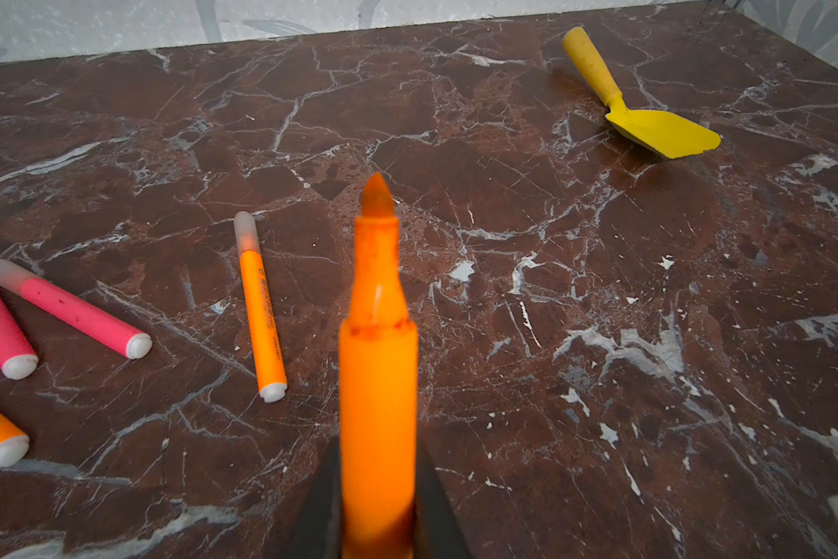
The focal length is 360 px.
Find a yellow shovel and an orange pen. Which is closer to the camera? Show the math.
Yellow shovel: at (673, 136), depth ≈ 33.1 cm
Orange pen: at (378, 338), depth ≈ 6.2 cm
Comparison: 6.2 < 33.1
Closer to the camera: orange pen
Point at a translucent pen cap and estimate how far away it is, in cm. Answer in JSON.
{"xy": [245, 228], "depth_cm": 26.3}
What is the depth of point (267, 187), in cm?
30.4
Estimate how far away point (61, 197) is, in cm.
29.4
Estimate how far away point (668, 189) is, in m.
0.31
